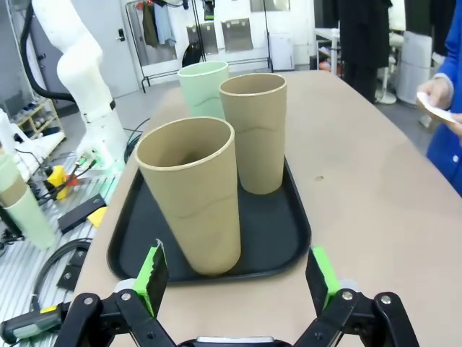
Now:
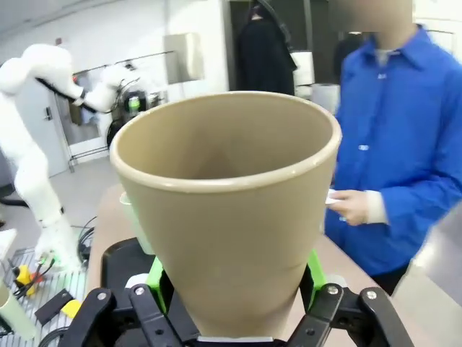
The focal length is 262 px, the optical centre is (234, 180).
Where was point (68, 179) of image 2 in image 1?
[137, 98]
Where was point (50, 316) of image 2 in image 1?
[74, 224]
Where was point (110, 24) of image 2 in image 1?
out of view
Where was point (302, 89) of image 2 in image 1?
[393, 34]
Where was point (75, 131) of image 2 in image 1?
[150, 52]
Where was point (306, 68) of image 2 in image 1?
[398, 10]
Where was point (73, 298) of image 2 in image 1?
[105, 204]
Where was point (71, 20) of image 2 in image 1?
out of view
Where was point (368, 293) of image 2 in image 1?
on the gripper
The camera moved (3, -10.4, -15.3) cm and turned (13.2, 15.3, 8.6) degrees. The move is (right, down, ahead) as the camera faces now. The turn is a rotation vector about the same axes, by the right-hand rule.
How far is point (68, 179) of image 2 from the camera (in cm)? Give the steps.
Same point in image 1: (137, 98)
Lens distortion: too large to triangulate
Depth ≈ 333.0 cm
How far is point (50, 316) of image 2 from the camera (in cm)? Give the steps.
Same point in image 1: (74, 224)
Lens distortion: too large to triangulate
Depth ≈ 56.2 cm
